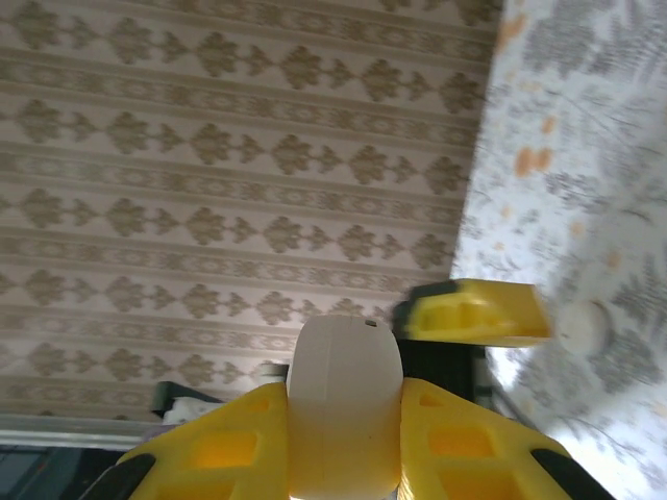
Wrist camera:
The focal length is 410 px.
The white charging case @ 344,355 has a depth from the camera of 0.090 meters.
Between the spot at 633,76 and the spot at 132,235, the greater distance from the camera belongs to the spot at 132,235.
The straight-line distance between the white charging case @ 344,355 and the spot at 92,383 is 0.854 meters.
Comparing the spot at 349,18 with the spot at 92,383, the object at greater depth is the spot at 92,383.
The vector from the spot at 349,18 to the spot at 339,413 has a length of 0.707 meters.
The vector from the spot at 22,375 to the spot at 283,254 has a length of 0.542 meters.
